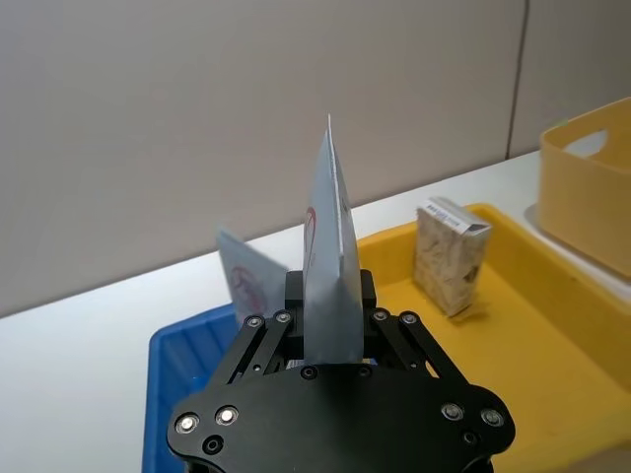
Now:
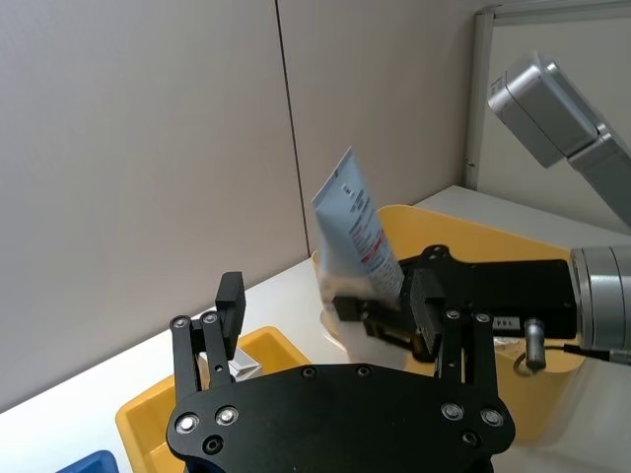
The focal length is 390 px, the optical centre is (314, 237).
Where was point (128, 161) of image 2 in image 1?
[358, 22]
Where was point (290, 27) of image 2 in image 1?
out of view
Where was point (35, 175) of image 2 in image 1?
[283, 29]
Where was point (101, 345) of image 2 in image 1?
[307, 208]
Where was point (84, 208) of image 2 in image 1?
[314, 68]
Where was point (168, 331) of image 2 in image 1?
[361, 208]
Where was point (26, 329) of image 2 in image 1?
[256, 178]
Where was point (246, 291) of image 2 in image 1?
[438, 183]
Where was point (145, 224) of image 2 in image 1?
[361, 93]
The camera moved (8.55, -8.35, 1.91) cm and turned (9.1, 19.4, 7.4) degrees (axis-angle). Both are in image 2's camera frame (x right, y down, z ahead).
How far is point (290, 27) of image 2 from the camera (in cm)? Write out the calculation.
Match in image 1: out of view, so can't triangulate
Depth by eye ≈ 53.9 cm
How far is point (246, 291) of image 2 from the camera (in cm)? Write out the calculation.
Match in image 1: (438, 183)
Lens distortion: small
Without the rotation = (438, 183) rotated by (-9.1, -19.4, -7.4) degrees = (298, 240)
Parallax in x = 298 − 246 = 52 px
Pixels from centre = 298 − 314 = -16 px
Depth = (focal length × move right − pixels from centre × move ahead) ÷ parallax = (390 × 8.55 − (-16) × 1.91) ÷ 52 = (3334.5 − (-30.56)) ÷ 52 = 3365.06 ÷ 52 = 64.7 cm
